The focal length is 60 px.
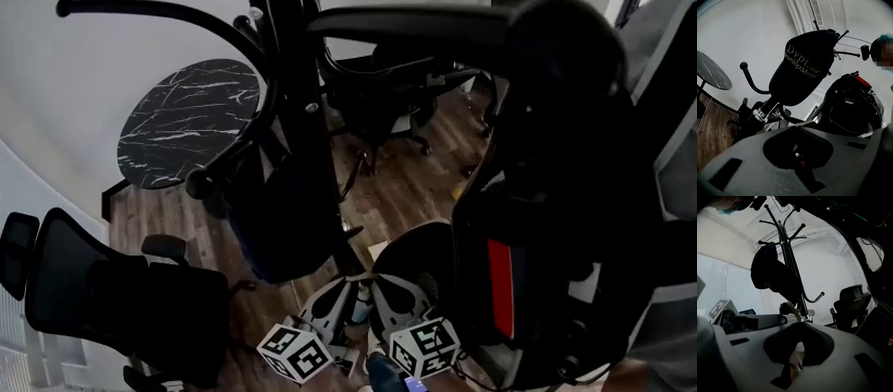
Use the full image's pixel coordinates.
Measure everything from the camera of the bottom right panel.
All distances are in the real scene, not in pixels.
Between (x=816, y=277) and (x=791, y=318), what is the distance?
4.116 feet

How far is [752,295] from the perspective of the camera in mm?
1538

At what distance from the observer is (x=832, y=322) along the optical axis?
4.389 feet

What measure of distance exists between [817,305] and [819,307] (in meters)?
0.107

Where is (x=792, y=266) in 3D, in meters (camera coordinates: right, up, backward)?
(-0.010, 0.113, -0.226)

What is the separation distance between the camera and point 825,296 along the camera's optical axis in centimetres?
144.1

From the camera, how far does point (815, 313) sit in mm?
1509

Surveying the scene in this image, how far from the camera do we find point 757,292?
1.718m

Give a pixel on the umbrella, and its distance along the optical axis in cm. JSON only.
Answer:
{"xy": [769, 272], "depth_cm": 15.4}

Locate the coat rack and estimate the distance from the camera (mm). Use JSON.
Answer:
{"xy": [790, 260], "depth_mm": 227}

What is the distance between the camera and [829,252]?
4.609 feet

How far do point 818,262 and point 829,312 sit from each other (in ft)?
4.814

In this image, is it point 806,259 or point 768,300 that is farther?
point 768,300

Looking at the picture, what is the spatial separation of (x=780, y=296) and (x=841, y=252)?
7.896 ft

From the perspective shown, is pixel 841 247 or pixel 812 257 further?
pixel 812 257

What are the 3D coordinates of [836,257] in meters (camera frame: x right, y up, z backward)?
(1.251, 1.111, -1.336)

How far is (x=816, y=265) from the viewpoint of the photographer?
1545mm

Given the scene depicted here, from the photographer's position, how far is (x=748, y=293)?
55.96 inches

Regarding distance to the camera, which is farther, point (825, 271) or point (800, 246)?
point (800, 246)
